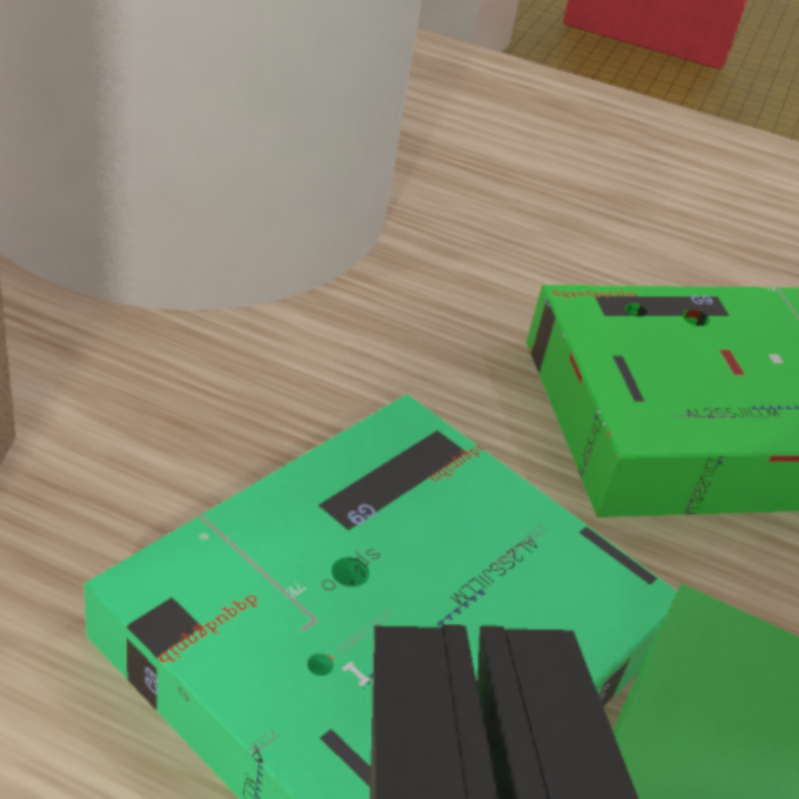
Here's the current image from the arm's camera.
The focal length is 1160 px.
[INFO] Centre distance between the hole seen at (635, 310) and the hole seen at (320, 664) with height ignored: 125 millimetres
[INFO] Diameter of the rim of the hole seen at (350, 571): 7 millimetres
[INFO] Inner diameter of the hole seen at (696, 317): 7 millimetres
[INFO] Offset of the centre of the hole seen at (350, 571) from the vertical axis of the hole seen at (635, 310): 106 millimetres
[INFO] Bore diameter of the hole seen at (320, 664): 4 millimetres
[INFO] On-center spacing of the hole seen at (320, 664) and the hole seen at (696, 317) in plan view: 133 millimetres
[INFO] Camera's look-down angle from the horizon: 40°
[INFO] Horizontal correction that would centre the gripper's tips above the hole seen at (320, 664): 55 millimetres
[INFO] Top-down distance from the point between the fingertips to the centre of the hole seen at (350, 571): 75 millimetres
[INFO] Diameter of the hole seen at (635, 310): 5 millimetres
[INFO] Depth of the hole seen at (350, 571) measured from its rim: 6 millimetres
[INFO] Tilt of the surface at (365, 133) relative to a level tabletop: 90°
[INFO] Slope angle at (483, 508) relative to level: 0°
